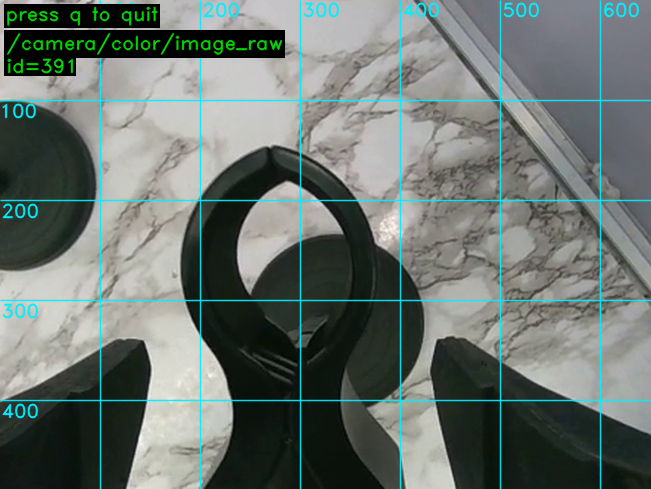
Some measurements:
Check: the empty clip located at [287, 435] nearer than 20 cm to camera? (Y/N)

Y

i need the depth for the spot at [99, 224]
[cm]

37.5 cm

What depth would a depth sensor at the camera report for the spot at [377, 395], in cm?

35.2 cm

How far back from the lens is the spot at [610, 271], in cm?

35.7 cm

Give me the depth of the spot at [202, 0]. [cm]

38.1 cm

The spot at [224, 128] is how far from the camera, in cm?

37.5 cm

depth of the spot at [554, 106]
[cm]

37.3 cm

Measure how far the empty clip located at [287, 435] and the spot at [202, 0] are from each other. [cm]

32.9 cm

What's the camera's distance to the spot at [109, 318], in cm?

37.1 cm

